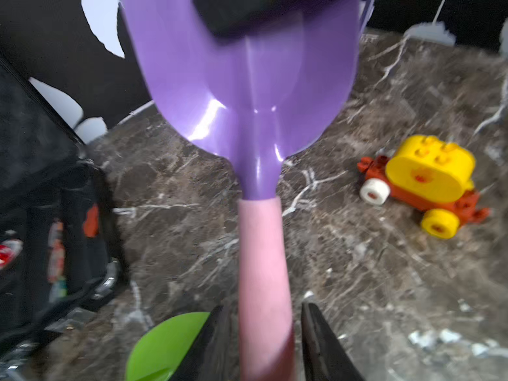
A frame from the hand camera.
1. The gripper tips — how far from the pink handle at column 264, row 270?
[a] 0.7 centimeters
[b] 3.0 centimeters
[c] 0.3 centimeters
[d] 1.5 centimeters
b
